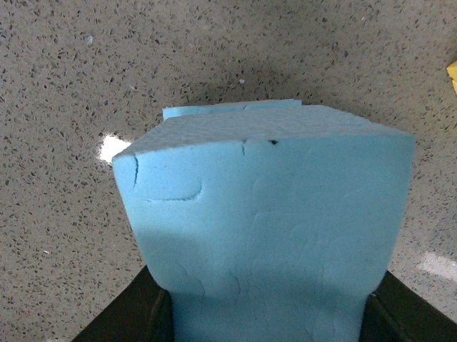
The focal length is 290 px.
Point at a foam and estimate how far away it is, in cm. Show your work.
Position in the image: (271, 228)
Endpoints: (130, 220), (401, 220)
Apparent size = 401 - 130 = 271 px
Real size: about 5.8 cm
Depth = focal length * real size / apparent size = 290 * 5.8 / 271 = 6.2 cm
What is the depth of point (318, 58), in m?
0.177
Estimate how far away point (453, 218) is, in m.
0.218
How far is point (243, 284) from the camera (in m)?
0.064
